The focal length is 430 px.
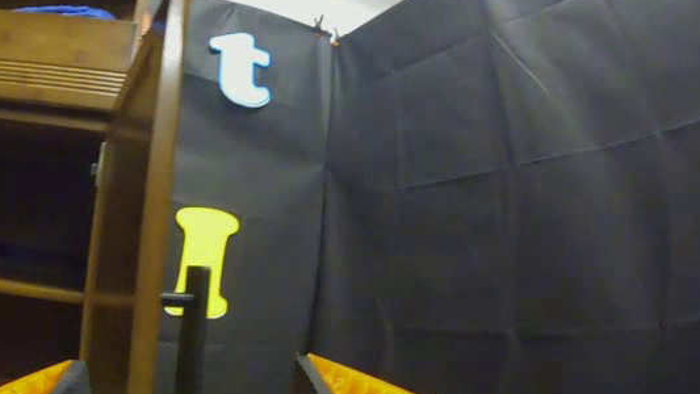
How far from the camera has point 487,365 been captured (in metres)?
0.76

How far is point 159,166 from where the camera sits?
163 millimetres

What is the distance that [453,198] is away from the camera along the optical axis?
0.94 m

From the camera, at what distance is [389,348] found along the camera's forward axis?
0.95 m

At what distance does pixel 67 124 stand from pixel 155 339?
380 mm

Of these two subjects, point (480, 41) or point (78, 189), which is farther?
point (480, 41)

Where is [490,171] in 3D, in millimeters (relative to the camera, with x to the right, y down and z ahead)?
(310, -55, 880)

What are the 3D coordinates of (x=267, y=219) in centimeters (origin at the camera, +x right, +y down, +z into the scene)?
(-22.7, 7.3, 115.0)

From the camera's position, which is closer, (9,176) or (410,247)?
(9,176)

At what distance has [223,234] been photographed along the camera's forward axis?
42.19 inches

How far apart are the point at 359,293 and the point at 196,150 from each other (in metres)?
0.61

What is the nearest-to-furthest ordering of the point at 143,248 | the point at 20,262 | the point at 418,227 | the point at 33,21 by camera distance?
1. the point at 143,248
2. the point at 33,21
3. the point at 20,262
4. the point at 418,227

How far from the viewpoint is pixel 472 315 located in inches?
32.57

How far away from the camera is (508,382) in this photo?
71.4cm

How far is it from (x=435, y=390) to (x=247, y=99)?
100.8 cm

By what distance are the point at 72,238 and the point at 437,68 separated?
37.97 inches

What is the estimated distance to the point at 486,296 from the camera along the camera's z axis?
0.82m

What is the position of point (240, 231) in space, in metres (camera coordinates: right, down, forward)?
(-0.289, 0.108, 1.101)

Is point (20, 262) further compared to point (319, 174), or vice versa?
point (319, 174)

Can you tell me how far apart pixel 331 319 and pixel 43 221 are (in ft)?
2.57

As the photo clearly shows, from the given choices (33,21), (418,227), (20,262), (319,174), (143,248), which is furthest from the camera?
(319,174)

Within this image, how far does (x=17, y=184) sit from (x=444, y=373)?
0.97m

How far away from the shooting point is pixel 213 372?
99.7cm
